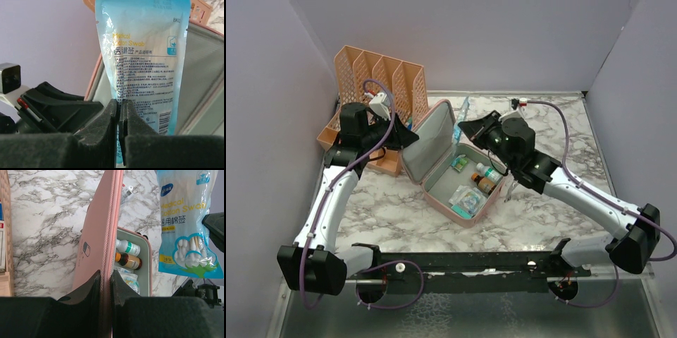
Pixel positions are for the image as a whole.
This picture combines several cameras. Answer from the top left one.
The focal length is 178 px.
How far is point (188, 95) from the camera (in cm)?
32.9
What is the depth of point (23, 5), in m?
0.617
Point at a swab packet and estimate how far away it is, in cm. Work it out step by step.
Position in the image: (142, 48)
Edges: (101, 51), (183, 61)
Size in the image = √((183 - 101)² + (61 - 51)²) = 83 px
Physical size ≈ 7.0 cm
Distance from the camera = focal length · physical size / size in the image = 178 · 7.0 / 83 = 15.0 cm
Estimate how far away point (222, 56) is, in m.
0.303
